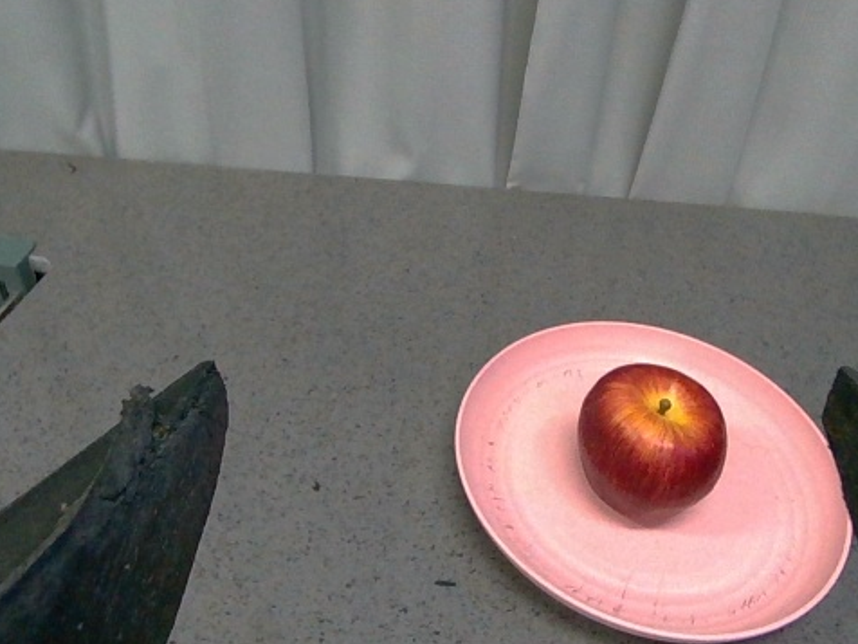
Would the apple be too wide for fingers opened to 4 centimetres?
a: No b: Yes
b
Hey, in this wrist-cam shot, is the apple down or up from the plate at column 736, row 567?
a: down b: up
b
